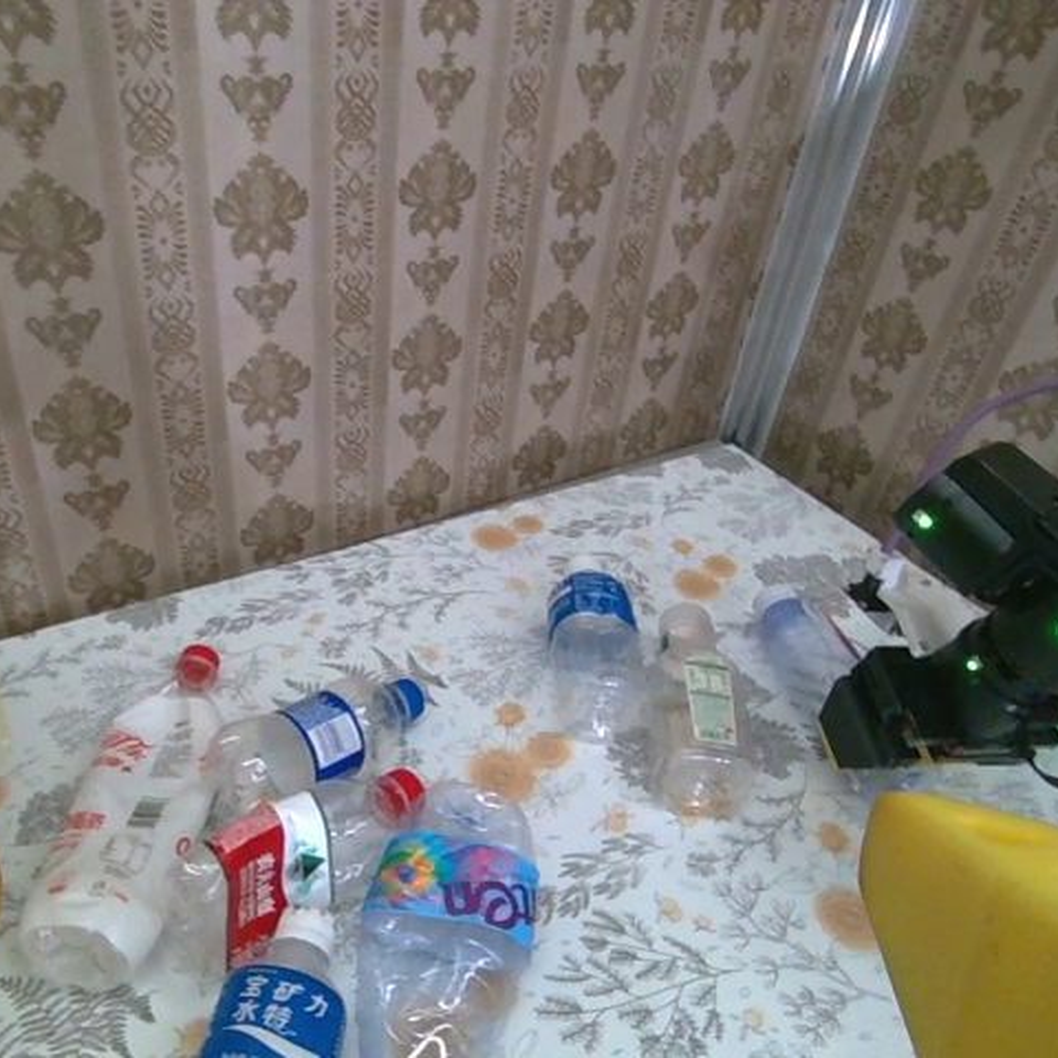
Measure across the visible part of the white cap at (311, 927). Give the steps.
True size ≈ 2.7 cm
Endpoints: (283, 918), (333, 935)
Apparent size = √((333 - 283)² + (935 - 918)²) = 53 px
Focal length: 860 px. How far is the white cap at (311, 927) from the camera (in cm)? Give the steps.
Depth = focal length × true size / apparent size = 860 × 2.7 / 53 = 43.8 cm
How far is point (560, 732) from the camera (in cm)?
60.6
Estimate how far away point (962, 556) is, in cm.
44.6
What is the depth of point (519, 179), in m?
0.676
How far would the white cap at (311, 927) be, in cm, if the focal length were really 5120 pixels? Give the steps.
Depth = focal length × true size / apparent size = 5120 × 2.7 / 53 = 260.8 cm
